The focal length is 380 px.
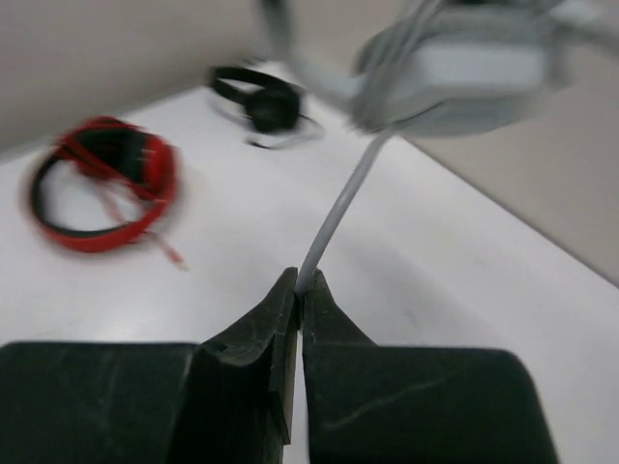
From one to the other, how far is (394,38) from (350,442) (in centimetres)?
21.7

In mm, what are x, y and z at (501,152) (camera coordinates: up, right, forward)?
(128, 304, 626)

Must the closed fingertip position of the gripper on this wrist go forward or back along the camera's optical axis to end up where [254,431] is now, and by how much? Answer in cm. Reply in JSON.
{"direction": "back", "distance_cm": 9.1}

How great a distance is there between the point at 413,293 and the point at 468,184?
27.9 cm

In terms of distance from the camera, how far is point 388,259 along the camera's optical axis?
0.548 m

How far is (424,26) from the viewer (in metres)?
0.195

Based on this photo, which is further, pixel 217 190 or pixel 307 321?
pixel 217 190

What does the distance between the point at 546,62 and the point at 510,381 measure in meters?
0.233

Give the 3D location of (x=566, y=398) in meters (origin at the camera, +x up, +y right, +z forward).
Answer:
(-0.212, 0.311, 0.470)

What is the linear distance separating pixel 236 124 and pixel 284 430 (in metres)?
0.643

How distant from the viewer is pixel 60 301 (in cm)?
42.1

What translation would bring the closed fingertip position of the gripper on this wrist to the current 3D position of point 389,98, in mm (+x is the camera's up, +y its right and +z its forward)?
(94, 47, 68)

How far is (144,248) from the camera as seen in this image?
0.481 m

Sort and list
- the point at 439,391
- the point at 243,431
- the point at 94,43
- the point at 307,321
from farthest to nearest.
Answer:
the point at 94,43 > the point at 307,321 > the point at 243,431 > the point at 439,391

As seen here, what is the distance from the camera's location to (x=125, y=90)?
64.8cm

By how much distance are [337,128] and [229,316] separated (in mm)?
418

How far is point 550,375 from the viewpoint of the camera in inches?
19.11

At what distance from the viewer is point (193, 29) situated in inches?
26.78

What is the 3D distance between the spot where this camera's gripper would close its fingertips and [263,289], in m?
0.341

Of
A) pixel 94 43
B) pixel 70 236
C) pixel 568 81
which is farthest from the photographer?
pixel 94 43

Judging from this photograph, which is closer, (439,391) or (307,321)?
(439,391)

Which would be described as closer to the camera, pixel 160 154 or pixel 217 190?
pixel 160 154

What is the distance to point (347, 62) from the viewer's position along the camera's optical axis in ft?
2.413

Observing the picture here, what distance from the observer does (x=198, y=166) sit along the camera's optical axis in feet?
1.914

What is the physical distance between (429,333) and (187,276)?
0.316 m

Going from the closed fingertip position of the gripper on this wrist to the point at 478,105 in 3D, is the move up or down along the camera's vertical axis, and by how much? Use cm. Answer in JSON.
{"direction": "up", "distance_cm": 9.0}

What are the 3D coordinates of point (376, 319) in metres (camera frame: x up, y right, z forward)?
(-0.115, 0.075, 0.486)
